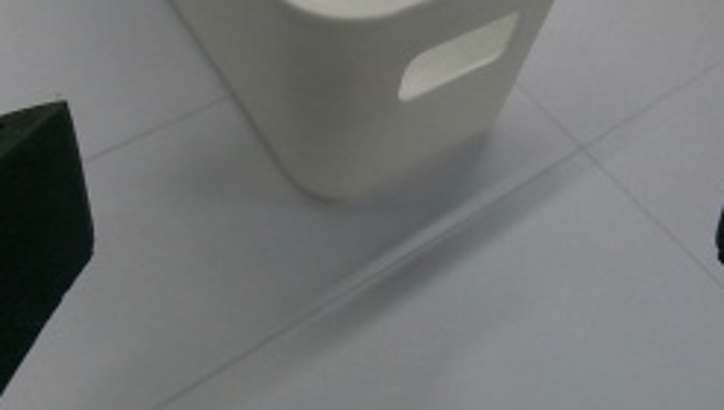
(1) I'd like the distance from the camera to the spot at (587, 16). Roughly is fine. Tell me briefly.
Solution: The depth at the spot at (587, 16) is 28 cm.
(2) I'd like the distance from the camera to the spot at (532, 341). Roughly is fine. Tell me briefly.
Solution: The depth at the spot at (532, 341) is 20 cm.
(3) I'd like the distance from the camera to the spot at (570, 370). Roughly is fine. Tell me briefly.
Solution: The depth at the spot at (570, 370) is 20 cm.
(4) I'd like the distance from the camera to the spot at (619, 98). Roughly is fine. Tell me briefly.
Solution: The depth at the spot at (619, 98) is 26 cm.
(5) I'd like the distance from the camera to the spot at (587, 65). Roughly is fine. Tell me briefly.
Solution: The depth at the spot at (587, 65) is 27 cm.
